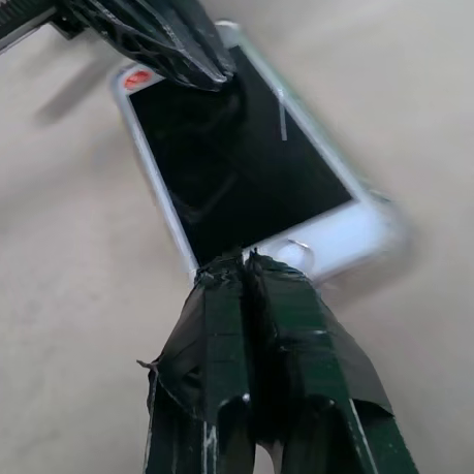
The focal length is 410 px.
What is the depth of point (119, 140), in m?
0.145
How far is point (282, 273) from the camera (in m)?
0.082
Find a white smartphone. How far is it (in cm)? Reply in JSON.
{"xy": [314, 219], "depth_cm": 11.3}
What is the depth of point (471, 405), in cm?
8.8
